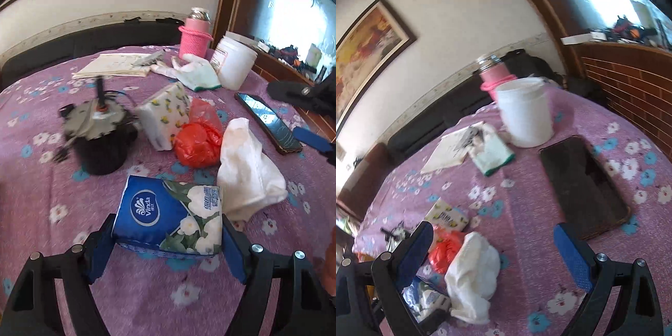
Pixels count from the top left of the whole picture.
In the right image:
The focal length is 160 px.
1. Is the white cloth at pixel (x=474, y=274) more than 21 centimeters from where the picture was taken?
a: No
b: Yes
a
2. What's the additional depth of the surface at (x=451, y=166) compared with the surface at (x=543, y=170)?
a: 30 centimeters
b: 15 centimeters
b
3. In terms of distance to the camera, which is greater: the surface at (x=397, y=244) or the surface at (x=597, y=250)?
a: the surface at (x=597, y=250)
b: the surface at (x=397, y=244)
b
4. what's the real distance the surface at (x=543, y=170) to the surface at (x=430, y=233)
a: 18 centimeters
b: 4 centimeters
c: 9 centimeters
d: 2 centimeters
a
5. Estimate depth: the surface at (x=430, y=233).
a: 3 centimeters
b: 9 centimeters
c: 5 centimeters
b
